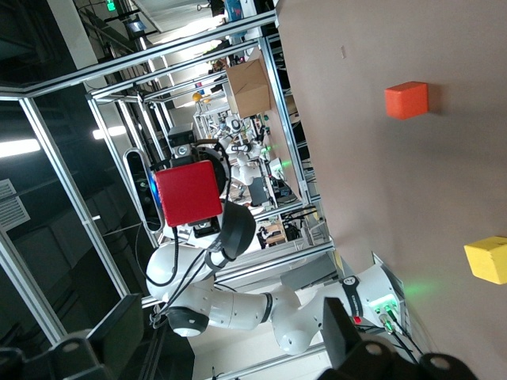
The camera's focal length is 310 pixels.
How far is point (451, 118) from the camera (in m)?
0.469
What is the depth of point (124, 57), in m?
1.421
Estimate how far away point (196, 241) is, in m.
0.496
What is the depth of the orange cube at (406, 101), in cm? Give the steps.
Real size: about 5.9 cm
Edges: (405, 83), (407, 118)
Size in the image = sqrt((407 - 405)^2 + (118 - 83)^2) = 35 px
Distance from the camera = focal length * real size / size in the image = 310 * 5.9 / 35 = 52.3 cm
